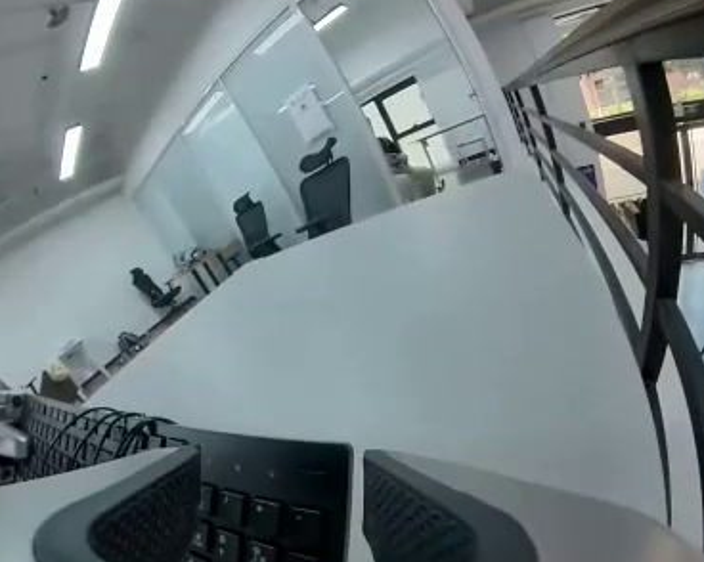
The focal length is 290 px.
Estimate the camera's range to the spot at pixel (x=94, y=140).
approx. 10.4 ft

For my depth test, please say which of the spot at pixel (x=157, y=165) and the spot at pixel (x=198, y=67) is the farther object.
the spot at pixel (x=157, y=165)

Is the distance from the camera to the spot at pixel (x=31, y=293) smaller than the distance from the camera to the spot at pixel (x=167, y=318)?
yes

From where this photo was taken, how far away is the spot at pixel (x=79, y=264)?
approx. 11.3 ft

